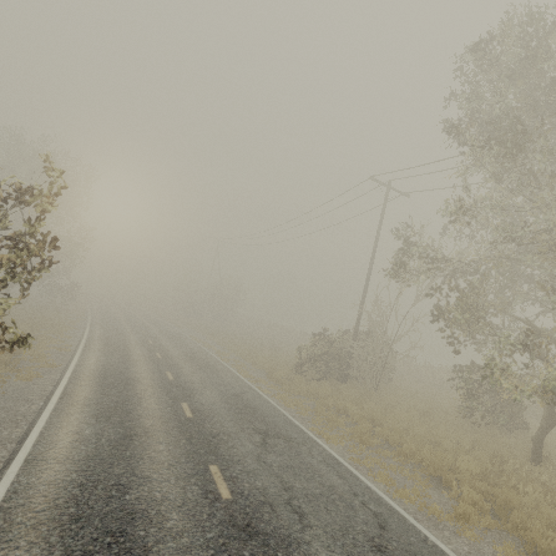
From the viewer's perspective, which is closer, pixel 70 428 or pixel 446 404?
pixel 70 428

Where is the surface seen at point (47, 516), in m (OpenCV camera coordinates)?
(-3.52, 3.75, 6.31)

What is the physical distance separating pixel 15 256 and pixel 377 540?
7683 millimetres

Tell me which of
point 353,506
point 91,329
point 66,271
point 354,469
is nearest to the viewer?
point 353,506

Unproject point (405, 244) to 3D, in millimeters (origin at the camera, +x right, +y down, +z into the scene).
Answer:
(5215, -1229, 15767)

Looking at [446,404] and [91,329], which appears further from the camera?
[91,329]

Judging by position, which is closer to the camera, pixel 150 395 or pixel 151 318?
pixel 150 395

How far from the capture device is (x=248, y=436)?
1095cm

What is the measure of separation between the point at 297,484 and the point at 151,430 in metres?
4.29

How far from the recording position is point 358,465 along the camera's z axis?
1044 cm

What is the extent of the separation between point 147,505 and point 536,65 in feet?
44.6

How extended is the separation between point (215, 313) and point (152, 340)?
29.7 m

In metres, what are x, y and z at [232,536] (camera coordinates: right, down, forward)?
(-0.71, 4.16, 6.10)

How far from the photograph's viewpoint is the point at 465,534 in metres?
7.38

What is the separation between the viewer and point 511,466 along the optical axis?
10876 millimetres

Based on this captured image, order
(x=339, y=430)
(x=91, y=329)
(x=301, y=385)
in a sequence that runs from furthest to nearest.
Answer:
(x=91, y=329) > (x=301, y=385) > (x=339, y=430)

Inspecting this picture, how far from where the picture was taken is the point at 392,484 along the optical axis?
30.6 feet

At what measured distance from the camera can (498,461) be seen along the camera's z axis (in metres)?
11.1

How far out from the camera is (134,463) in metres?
8.45

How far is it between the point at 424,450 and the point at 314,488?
5103mm

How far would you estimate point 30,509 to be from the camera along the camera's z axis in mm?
6502

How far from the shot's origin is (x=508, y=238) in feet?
36.5
